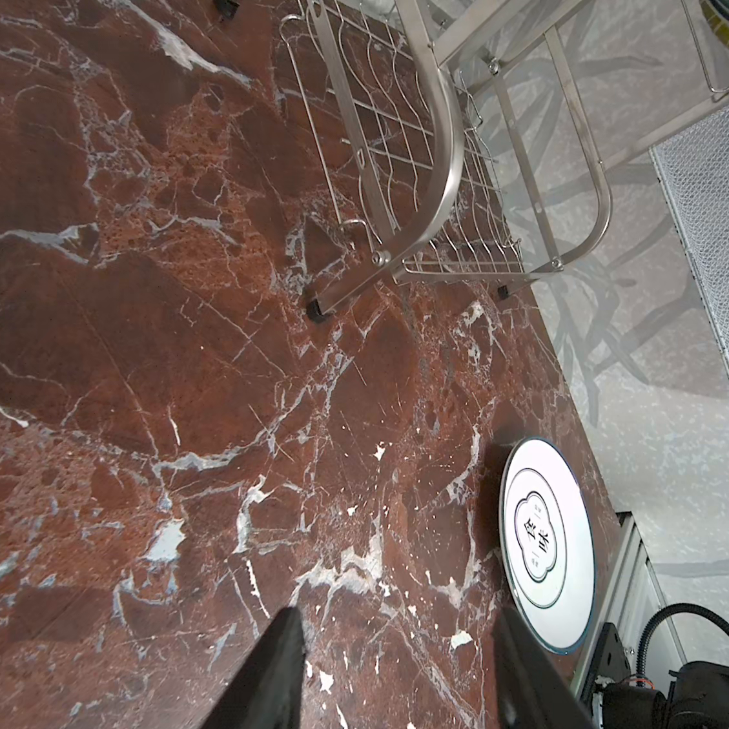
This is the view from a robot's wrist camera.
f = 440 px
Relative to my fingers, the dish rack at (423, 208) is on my right.
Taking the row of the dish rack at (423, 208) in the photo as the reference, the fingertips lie below it.
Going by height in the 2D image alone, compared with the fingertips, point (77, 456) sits higher.
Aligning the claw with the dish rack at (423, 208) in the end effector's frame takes 0.013 m to the right and 0.062 m up.
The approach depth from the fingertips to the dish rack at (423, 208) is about 0.192 m.
